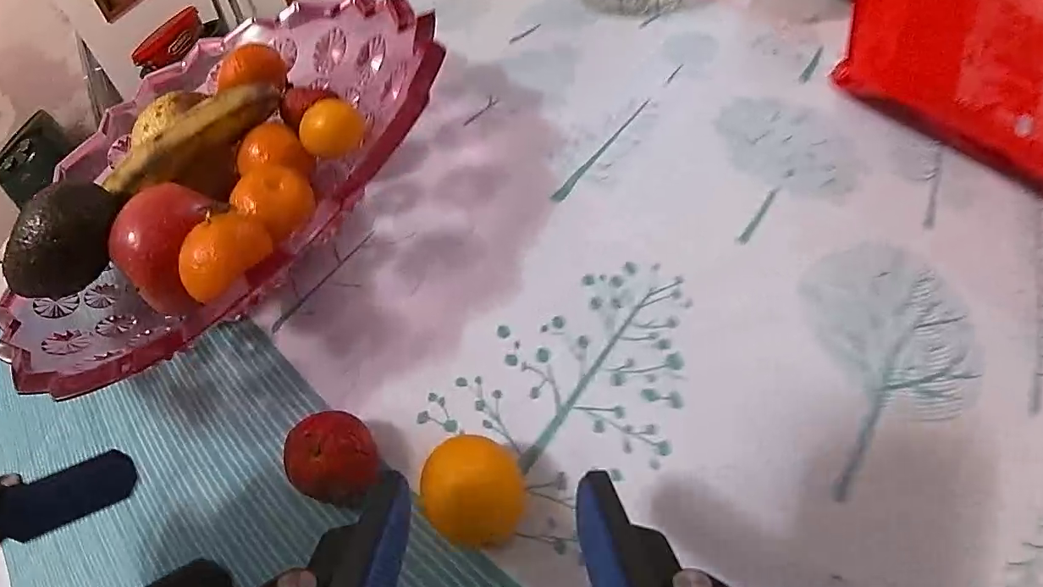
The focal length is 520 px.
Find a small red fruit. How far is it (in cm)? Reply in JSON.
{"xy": [332, 455], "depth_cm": 15.9}
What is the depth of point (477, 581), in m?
0.158
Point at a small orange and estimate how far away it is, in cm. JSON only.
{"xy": [474, 489], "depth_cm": 14.5}
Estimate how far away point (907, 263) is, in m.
0.181
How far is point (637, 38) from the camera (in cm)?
29.1
